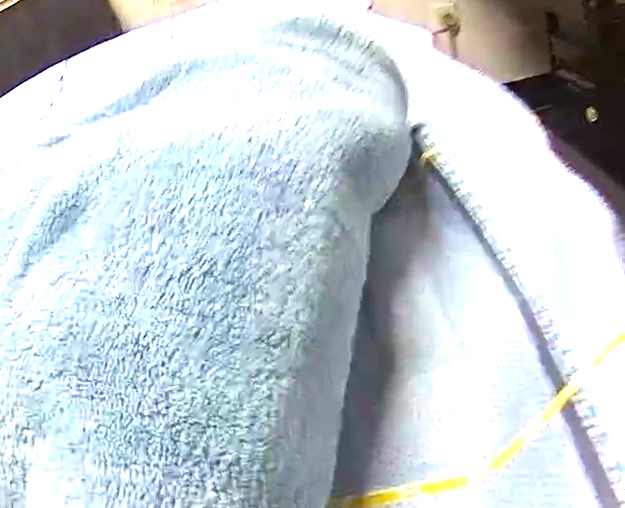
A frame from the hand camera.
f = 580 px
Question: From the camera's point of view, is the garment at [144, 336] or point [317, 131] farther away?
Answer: Point [317, 131]

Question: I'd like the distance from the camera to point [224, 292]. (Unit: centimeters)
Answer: 13.5 cm

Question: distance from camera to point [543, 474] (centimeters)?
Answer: 13.3 cm

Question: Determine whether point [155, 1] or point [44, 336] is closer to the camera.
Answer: Point [44, 336]

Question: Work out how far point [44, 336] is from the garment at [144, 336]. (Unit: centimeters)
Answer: 2.7 cm

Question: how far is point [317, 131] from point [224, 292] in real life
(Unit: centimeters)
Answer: 7.7 cm

